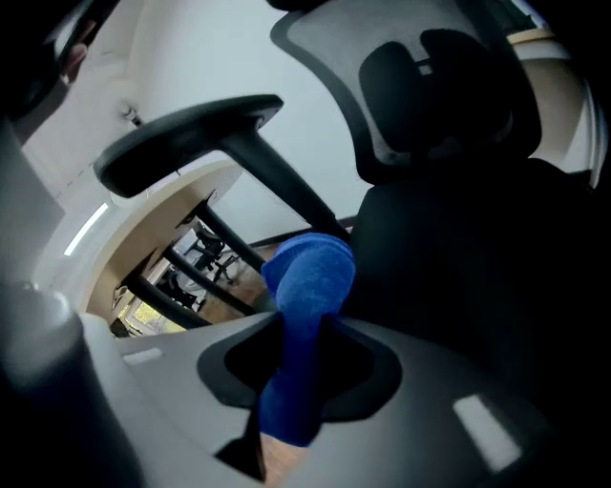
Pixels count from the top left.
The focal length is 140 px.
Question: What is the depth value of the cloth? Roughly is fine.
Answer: 10 centimeters

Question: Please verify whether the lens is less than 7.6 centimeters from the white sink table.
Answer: not in frame

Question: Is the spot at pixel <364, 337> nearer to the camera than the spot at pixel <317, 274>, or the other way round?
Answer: the spot at pixel <364, 337>

